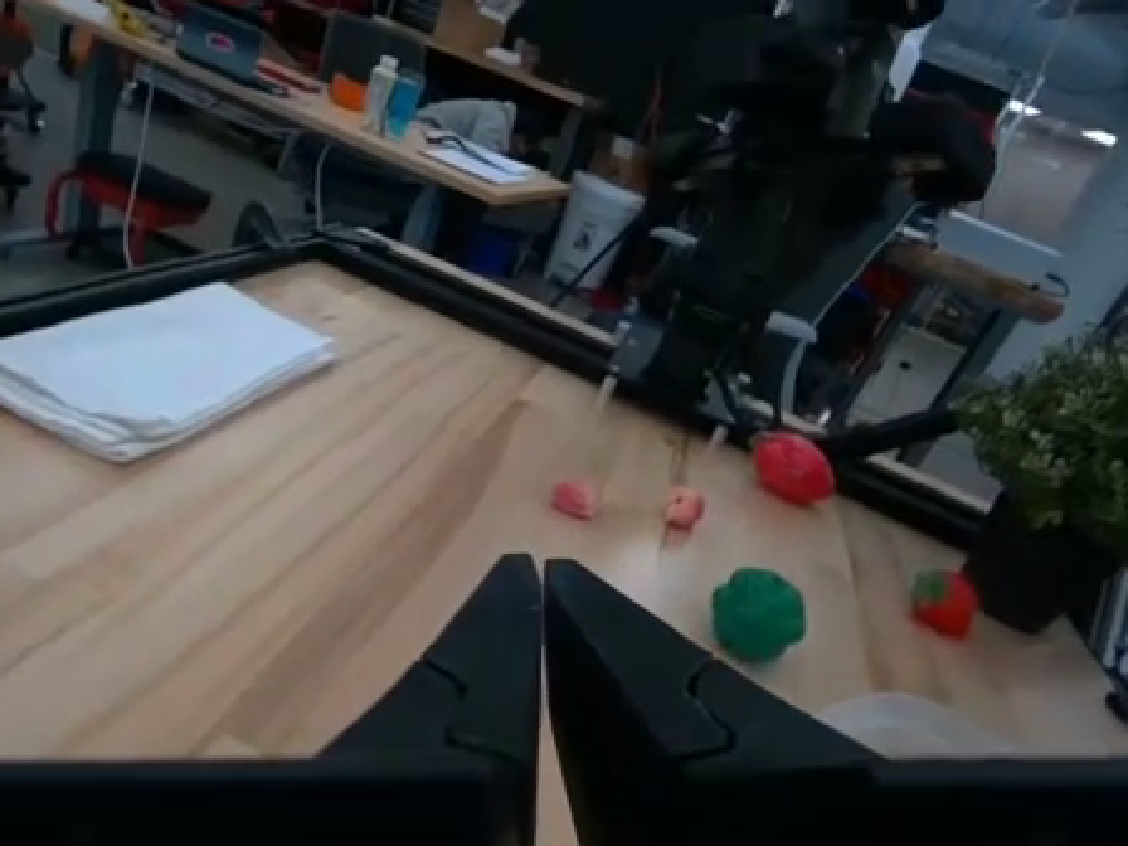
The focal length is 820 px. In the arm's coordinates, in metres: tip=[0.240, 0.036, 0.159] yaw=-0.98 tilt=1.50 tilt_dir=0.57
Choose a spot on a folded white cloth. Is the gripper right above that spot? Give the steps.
Folded white cloth: at (147, 361)
Spot straight below the gripper: below the image
Gap right in the image ≈ -0.159 m
Gap up in the image ≈ 0.370 m
Image right, in the arm's axes = (cos(yaw), sin(yaw)) = (cos(-0.98), sin(-0.98)) = (0.557, -0.830)
Image up, in the arm's axes = (-sin(yaw), cos(yaw)) = (0.830, 0.557)
Move = gap right × image right + gap up × image up = -0.159 × (0.557, -0.830) + 0.370 × (0.830, 0.557) = (0.219, 0.338) m
New position = tip + move = (0.240, 0.036) + (0.219, 0.338) = (0.459, 0.374) m
Distance to move = √(0.219² + 0.338²) = 0.403 m
Lined up (within 0.02 m)? 0.403 ≥ 0.02, so no
